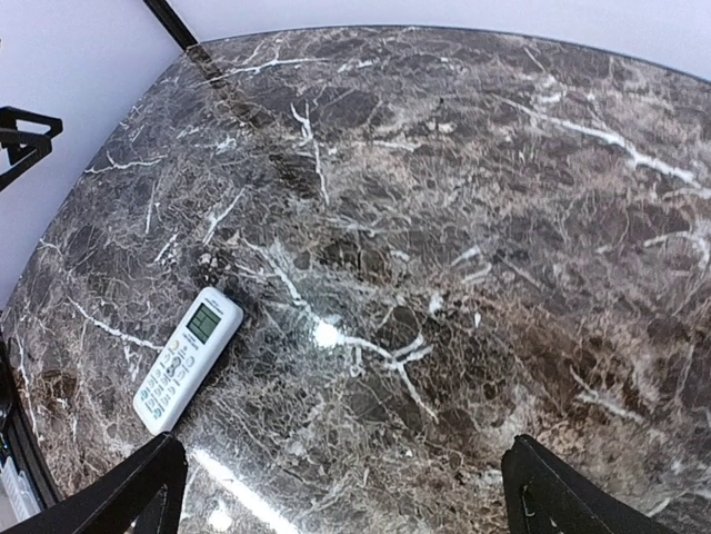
1. how far is the hand from the remote located at (211, 322) at the finger tips
I need it in mm. Leave out the unit.
224
